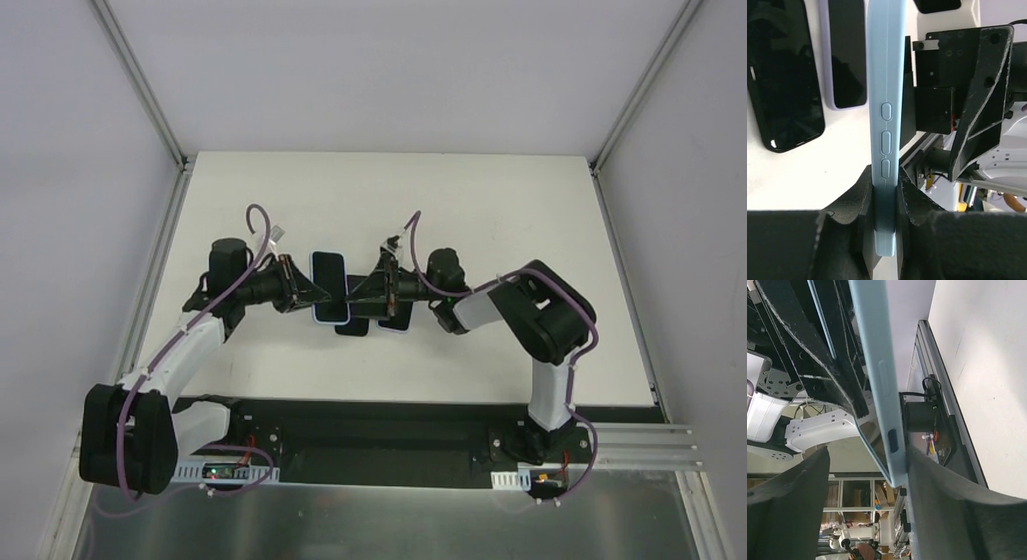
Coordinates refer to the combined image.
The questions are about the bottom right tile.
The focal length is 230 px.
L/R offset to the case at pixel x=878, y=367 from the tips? right by 0.5 centimeters
